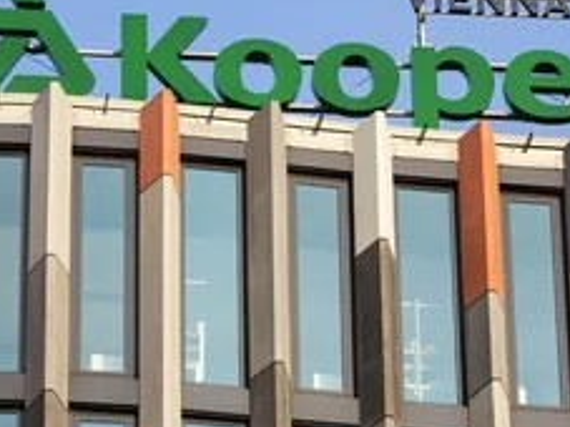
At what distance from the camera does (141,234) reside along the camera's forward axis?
7382 cm

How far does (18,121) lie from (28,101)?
65cm

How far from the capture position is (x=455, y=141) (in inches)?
3025

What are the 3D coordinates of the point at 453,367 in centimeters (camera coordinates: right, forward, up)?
(372, 7442, -341)

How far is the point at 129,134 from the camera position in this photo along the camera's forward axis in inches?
2946

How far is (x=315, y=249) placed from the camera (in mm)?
75191

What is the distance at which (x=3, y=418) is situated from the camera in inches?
2828

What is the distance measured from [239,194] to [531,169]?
6818 millimetres

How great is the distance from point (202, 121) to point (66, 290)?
5299 millimetres

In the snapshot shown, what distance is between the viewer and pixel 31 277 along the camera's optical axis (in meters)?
72.9

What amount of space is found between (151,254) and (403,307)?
5.85 metres

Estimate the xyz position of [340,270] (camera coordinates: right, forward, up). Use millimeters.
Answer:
(1230, 75049, -1258)

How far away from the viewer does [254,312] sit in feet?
241

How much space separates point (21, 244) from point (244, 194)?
5170 millimetres

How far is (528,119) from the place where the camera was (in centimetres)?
7909

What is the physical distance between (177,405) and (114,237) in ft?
15.0

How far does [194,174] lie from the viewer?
247ft

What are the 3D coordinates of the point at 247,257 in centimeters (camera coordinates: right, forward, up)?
(-83, 7440, -97)
